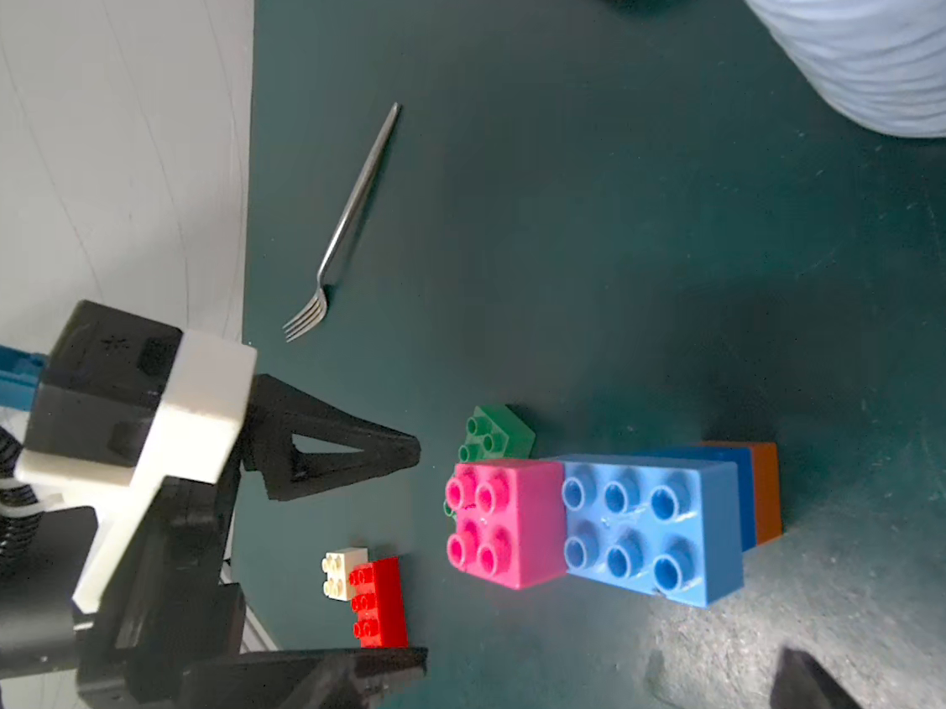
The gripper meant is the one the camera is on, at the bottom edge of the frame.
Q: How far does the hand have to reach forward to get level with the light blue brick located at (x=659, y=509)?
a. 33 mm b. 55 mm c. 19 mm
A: b
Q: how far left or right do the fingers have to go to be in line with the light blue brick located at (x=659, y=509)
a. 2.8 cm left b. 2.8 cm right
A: b
